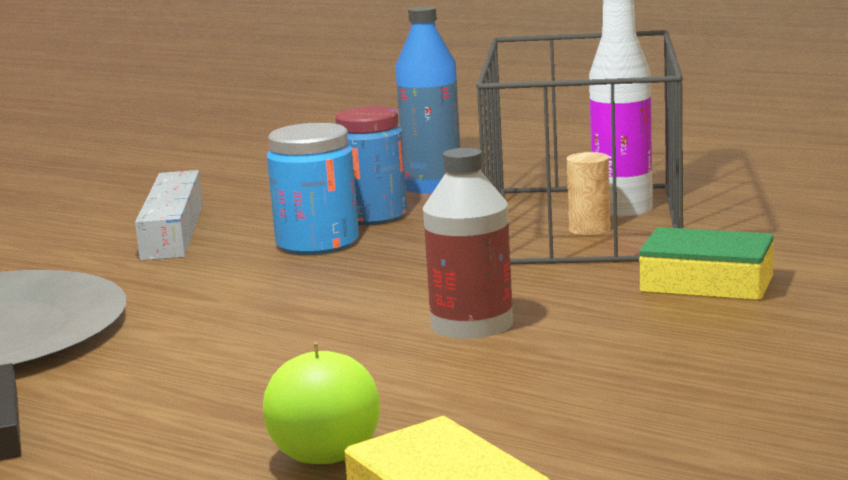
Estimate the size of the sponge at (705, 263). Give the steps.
Actual size ≈ 10.9 cm
Opposite edges: (640, 260), (772, 267)
Size in pixels = √((772 − 640)² + (267 − 260)²) = 132 px
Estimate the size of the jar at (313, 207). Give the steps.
Actual size ≈ 12.8 cm
Opposite edges: (307, 123), (317, 254)
Size in pixels = √((317 − 307)² + (254 − 123)²) = 131 px
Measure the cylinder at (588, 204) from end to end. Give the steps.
Actual size ≈ 7.8 cm
Opposite edges: (587, 152), (589, 234)
Size in pixels = √((589 − 587)² + (234 − 152)²) = 82 px
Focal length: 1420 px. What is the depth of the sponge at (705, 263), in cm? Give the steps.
Distance from the camera = focal length × actual size / size in pixels = 1420 × 10.9 / 132 = 117.3 cm
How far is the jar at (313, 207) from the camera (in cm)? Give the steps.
Distance from the camera = focal length × actual size / size in pixels = 1420 × 12.8 / 131 = 138.7 cm
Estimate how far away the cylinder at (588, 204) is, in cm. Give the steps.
Distance from the camera = focal length × actual size / size in pixels = 1420 × 7.8 / 82 = 135.1 cm
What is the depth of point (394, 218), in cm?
143.5
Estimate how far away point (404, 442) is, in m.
0.86
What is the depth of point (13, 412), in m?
0.98
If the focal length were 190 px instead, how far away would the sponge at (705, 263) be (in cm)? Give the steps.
Distance from the camera = focal length × actual size / size in pixels = 190 × 10.9 / 132 = 15.7 cm
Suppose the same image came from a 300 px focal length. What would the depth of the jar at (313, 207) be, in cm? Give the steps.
Distance from the camera = focal length × actual size / size in pixels = 300 × 12.8 / 131 = 29.3 cm
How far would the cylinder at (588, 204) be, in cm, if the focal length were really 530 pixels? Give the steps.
Distance from the camera = focal length × actual size / size in pixels = 530 × 7.8 / 82 = 50.4 cm
